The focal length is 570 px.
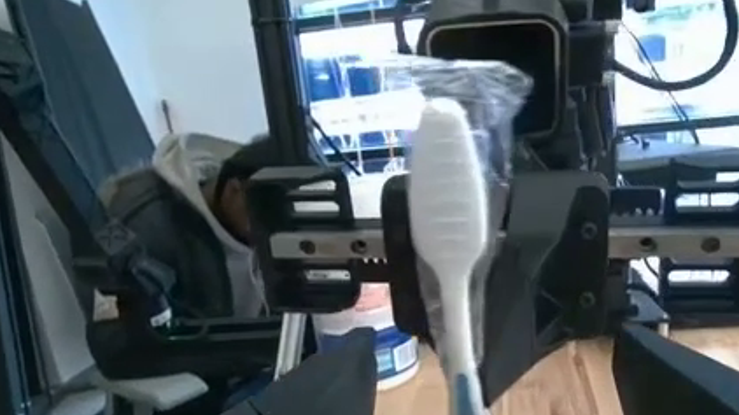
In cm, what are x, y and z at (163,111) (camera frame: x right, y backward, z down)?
(-117.1, -353.0, -54.9)

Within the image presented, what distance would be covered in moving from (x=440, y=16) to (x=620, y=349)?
131 millimetres

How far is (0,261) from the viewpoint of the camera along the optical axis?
2.475 metres

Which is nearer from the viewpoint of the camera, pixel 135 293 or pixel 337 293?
pixel 337 293

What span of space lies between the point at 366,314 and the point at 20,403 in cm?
250.2

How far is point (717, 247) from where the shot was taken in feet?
0.565

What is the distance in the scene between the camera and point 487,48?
18.8cm

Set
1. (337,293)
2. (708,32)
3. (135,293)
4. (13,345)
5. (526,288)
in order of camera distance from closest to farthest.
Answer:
(526,288)
(337,293)
(135,293)
(13,345)
(708,32)

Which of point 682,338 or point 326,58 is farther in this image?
point 326,58

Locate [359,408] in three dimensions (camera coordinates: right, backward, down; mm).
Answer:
(-1, -91, 33)

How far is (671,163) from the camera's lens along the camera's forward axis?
0.171 m

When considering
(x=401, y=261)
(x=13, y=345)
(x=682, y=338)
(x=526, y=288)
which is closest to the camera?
(x=526, y=288)

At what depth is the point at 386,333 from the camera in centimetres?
56.9

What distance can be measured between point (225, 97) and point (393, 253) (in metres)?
3.437

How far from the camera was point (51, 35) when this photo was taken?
250.4cm

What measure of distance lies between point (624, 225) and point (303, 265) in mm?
119

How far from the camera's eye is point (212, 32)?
3.412 m

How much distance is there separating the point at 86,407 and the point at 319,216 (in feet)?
9.090

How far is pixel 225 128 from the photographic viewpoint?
3.495 m

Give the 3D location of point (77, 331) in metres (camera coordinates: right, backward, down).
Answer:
(-1.365, -2.857, 0.597)

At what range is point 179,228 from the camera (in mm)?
1121

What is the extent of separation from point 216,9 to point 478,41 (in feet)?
11.402

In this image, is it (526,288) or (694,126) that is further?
(694,126)
